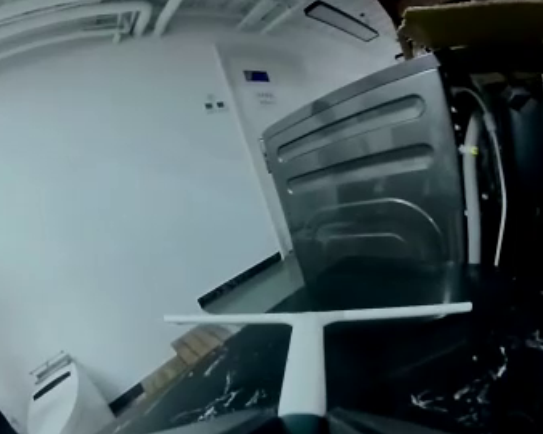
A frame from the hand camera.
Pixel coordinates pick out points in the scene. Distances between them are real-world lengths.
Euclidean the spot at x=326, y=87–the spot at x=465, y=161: 3.06 m
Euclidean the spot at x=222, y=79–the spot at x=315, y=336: 2.48 m
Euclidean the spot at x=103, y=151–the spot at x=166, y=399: 1.87 m
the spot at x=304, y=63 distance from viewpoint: 2.81 m
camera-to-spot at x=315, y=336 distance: 0.11 m
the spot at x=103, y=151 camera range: 1.57 m
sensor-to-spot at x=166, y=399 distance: 0.17 m
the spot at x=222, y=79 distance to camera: 2.17 m
